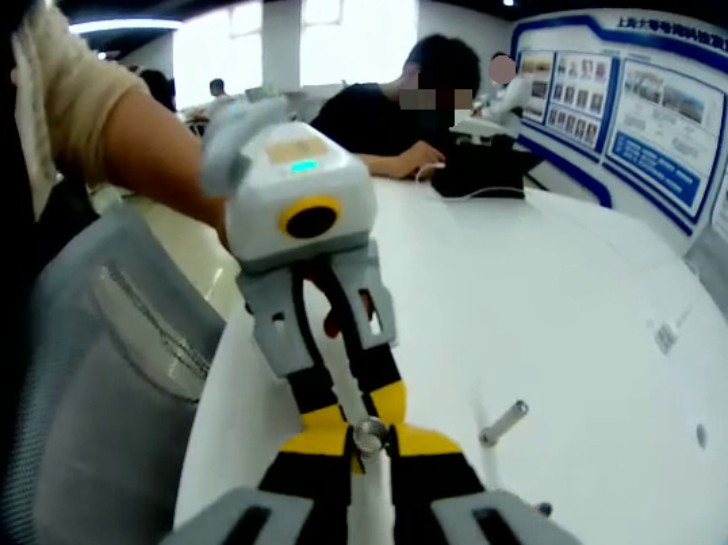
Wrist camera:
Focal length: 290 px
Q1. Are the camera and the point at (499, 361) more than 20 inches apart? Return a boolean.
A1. False

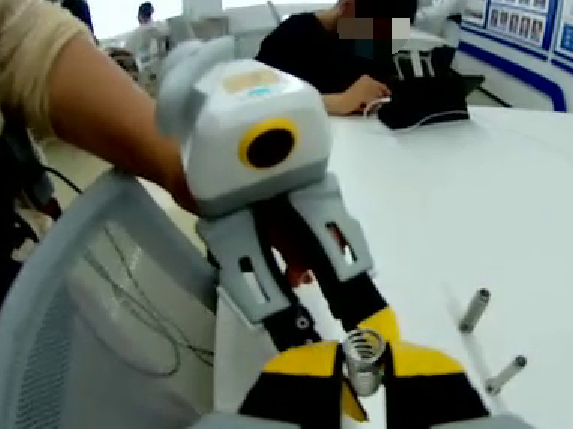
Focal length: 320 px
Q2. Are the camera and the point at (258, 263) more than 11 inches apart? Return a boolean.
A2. False

